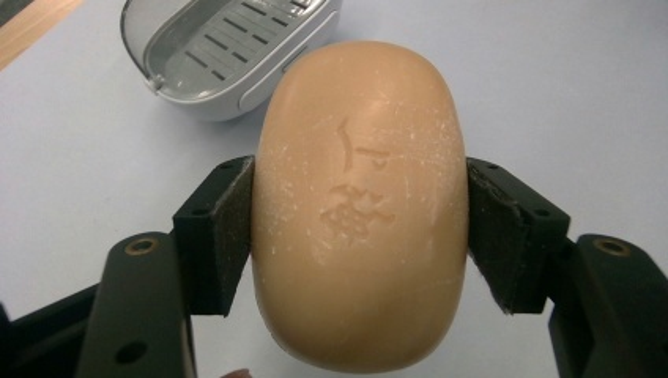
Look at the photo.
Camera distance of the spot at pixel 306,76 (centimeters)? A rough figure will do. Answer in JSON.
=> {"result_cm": 10}
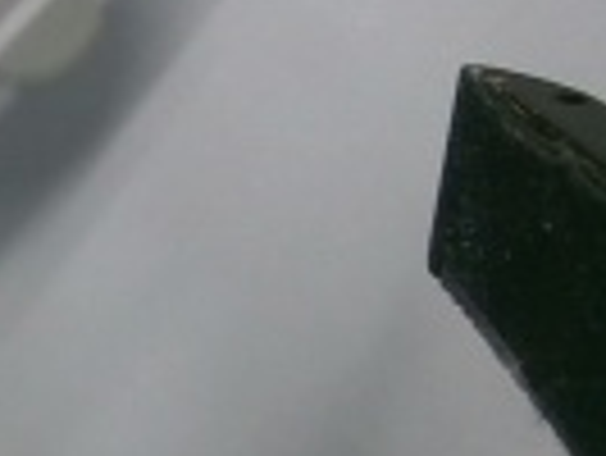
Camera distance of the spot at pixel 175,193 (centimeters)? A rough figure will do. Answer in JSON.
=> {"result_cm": 21}
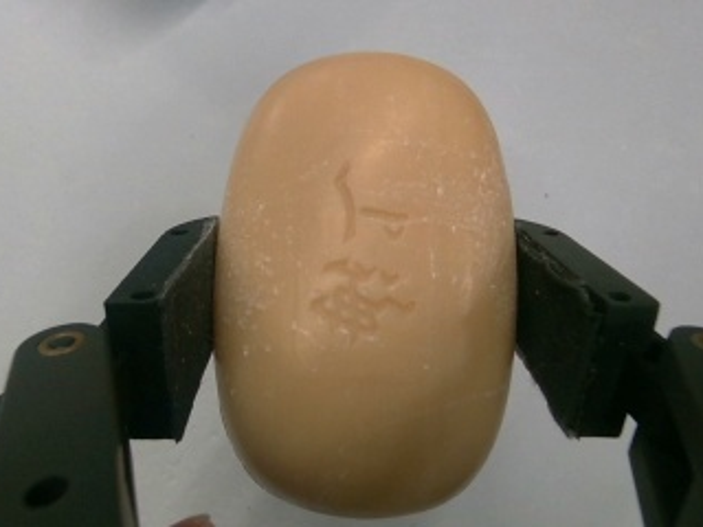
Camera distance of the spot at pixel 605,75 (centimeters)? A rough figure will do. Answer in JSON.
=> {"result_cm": 21}
